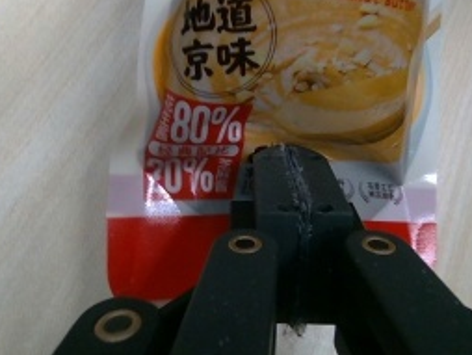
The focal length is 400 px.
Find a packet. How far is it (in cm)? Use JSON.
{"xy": [281, 60], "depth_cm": 10.8}
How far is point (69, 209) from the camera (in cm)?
11.2
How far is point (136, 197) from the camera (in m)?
0.105
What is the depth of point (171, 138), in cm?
10.6
